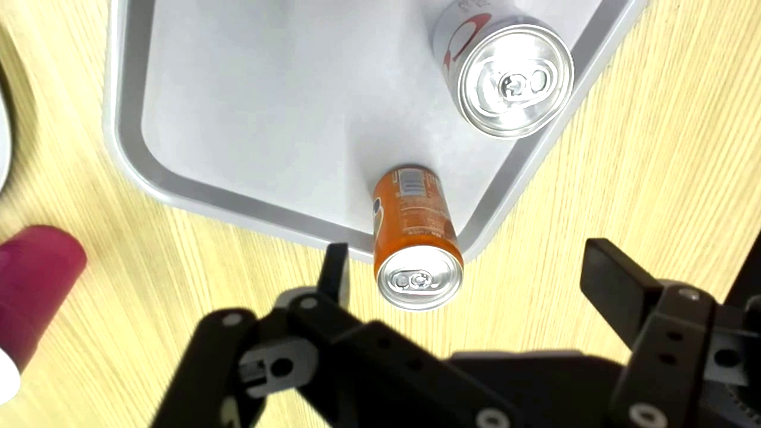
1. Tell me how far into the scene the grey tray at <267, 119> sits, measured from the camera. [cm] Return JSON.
{"answer_cm": 31.9}
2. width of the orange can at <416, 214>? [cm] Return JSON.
{"answer_cm": 5.3}
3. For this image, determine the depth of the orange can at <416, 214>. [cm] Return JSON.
{"answer_cm": 28.4}
